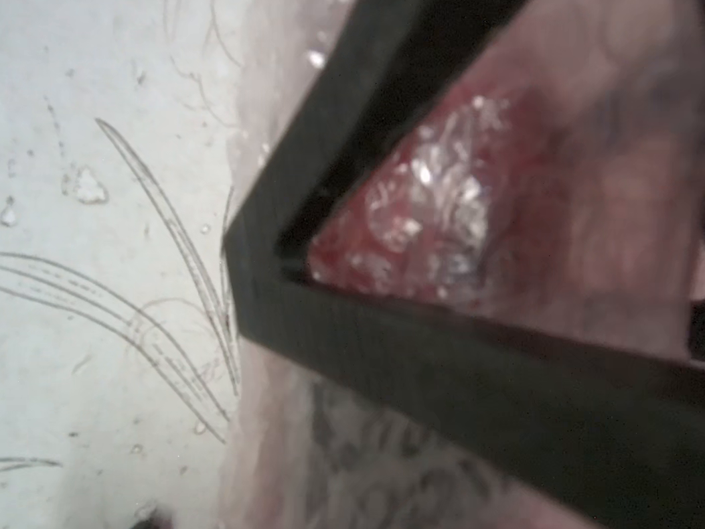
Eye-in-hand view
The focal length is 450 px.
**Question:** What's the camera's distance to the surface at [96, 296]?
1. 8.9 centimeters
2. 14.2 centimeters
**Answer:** 1

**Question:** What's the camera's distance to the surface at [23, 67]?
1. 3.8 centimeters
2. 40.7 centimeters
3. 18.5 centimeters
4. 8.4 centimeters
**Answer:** 4

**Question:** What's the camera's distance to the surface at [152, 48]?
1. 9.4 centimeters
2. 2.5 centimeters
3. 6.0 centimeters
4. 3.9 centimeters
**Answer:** 1

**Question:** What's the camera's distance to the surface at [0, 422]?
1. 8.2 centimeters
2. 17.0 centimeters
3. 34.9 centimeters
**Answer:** 1

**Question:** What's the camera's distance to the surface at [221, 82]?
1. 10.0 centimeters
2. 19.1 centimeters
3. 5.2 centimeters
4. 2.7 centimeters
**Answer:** 1

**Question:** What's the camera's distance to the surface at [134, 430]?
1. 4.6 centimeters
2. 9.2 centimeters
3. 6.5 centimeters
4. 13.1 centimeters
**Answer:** 2

